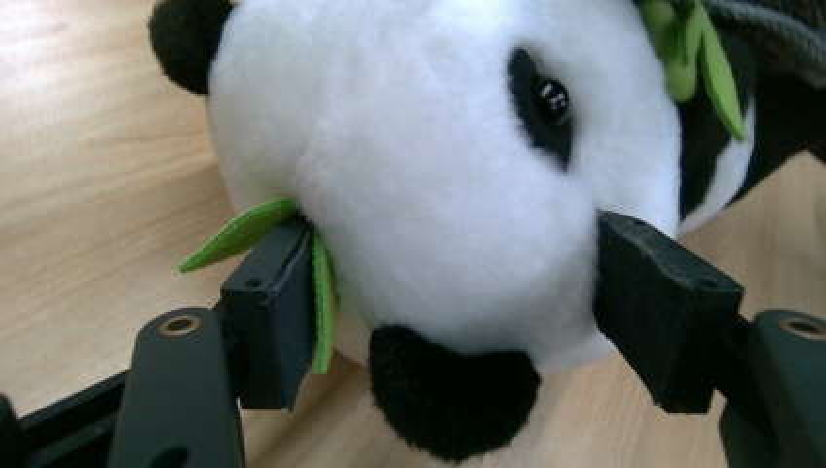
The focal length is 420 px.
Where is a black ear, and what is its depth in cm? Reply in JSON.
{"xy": [454, 400], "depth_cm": 9.3}
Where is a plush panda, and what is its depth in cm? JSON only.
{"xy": [454, 121], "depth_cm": 9.2}
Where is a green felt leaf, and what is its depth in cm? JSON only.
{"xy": [248, 229], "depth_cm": 9.7}
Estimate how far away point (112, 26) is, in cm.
17.6
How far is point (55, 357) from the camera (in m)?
0.108
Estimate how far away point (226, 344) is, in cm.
6.7
